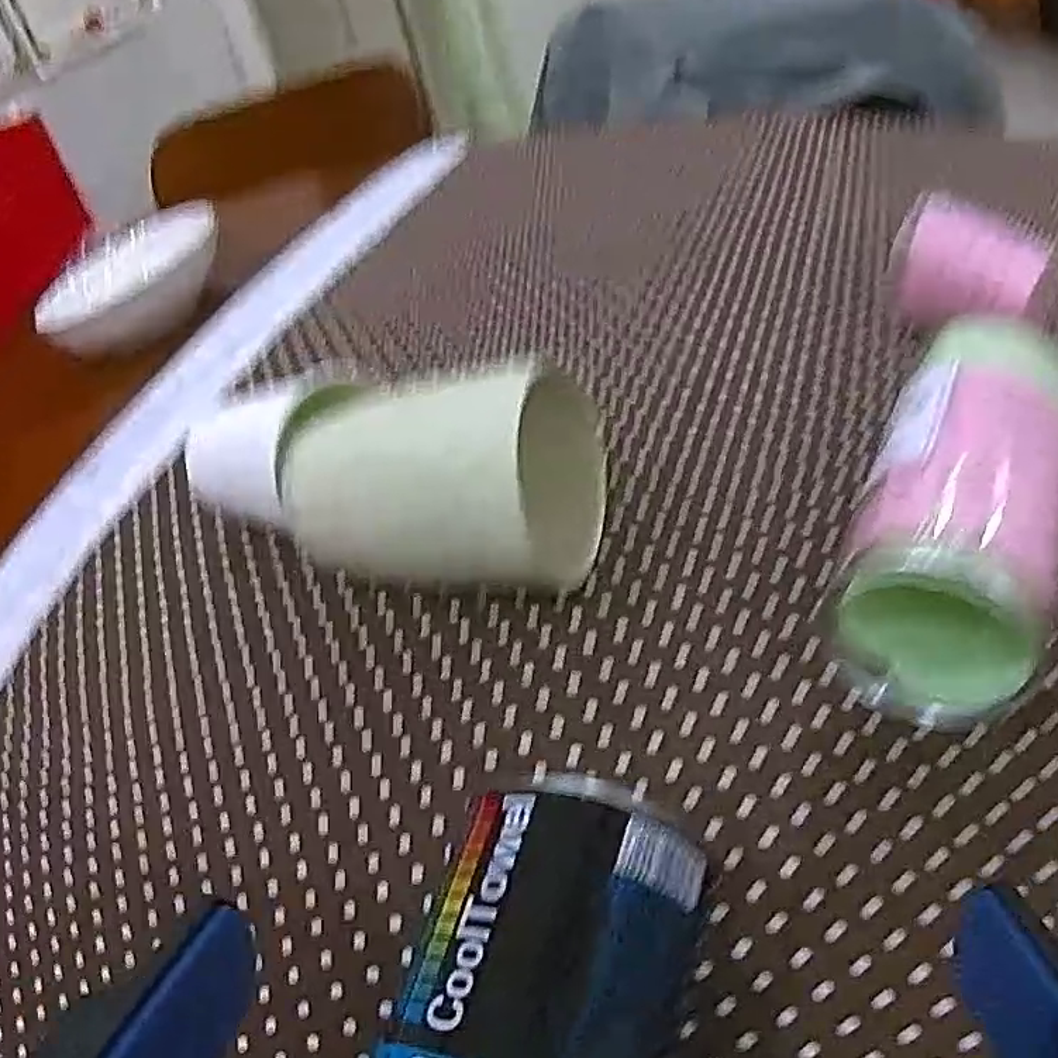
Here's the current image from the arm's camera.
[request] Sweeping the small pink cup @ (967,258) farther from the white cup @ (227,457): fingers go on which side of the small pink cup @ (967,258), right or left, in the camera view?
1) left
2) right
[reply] 1
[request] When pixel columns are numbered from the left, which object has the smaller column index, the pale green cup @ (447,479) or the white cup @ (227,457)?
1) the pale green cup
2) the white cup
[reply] 2
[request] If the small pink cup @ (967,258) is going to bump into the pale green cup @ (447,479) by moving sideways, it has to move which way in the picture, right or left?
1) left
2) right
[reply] 1
